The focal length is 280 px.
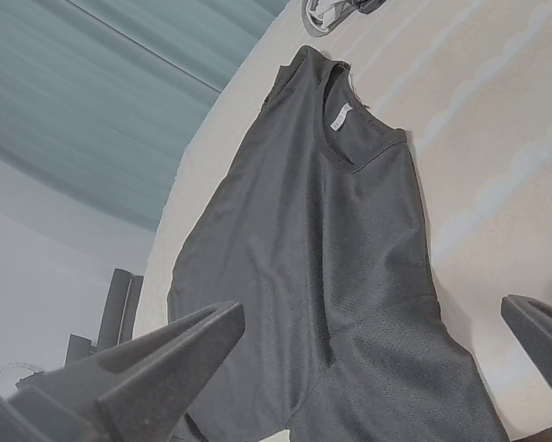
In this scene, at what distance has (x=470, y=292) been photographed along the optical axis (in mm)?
124

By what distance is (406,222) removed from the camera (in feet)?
0.554

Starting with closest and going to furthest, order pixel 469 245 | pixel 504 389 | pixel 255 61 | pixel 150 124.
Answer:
pixel 504 389, pixel 469 245, pixel 255 61, pixel 150 124

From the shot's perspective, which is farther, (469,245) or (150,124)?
(150,124)

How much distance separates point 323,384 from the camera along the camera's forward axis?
18.9cm

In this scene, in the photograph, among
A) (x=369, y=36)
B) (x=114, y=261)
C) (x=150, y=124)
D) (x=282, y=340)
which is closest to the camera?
(x=282, y=340)

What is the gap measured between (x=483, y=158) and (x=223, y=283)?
1.173ft

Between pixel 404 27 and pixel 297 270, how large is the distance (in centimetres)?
28.1

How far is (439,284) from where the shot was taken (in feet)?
0.466

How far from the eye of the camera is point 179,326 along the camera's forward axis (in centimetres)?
8.6

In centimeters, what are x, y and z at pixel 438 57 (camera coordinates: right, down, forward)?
(13.1, -13.6, 18.3)

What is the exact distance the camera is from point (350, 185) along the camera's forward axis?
9.25 inches

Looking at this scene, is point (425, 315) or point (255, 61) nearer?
point (425, 315)

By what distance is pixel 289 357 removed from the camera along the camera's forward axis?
0.238 meters

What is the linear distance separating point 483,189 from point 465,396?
112 millimetres

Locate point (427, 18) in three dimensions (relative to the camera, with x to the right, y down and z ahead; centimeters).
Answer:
(14.3, -20.3, 20.8)

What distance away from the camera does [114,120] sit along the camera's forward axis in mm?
1930

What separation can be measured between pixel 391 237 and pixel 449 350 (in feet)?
0.263

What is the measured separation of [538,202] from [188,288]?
55.7cm

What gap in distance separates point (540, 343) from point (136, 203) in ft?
9.428

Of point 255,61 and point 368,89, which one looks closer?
point 368,89

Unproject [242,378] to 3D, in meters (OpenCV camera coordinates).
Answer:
(-0.042, 0.167, 0.299)

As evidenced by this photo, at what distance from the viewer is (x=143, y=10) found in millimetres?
1363
